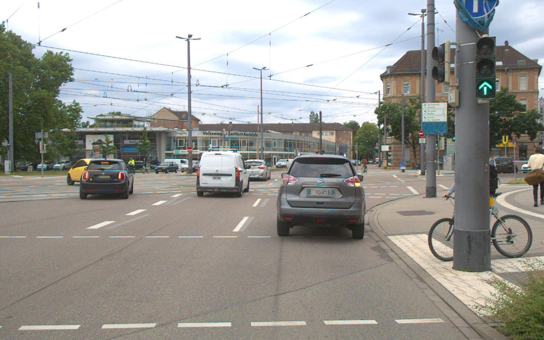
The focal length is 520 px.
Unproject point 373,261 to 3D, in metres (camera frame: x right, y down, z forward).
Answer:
(1.63, 1.39, 8.24)

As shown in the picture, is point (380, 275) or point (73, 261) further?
point (73, 261)

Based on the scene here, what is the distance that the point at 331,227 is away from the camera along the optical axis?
1008 centimetres

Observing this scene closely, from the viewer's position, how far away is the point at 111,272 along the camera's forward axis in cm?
723

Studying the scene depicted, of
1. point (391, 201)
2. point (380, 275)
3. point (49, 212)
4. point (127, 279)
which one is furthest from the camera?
point (391, 201)

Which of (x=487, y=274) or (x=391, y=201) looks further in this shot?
(x=391, y=201)

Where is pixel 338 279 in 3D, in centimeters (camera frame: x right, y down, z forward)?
(90, 141, 699)

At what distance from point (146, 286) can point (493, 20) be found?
5.73m

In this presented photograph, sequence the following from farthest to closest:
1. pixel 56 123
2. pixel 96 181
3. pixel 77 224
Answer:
pixel 56 123
pixel 96 181
pixel 77 224

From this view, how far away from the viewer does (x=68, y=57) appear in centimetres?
8010

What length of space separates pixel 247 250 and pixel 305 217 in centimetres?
140

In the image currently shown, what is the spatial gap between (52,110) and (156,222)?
68415 millimetres

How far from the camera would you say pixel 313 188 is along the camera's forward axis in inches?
389

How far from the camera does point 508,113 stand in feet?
245

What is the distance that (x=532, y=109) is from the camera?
7330 centimetres

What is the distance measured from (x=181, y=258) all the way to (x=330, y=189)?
307 cm

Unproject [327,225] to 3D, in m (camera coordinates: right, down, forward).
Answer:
(1.07, 1.00, 9.88)

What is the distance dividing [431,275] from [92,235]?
22.9ft

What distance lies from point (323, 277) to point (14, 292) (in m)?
3.82

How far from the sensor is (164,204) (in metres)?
17.8

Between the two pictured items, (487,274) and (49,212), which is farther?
(49,212)

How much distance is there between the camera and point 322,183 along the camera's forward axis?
32.0 feet

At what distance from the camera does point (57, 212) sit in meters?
15.3
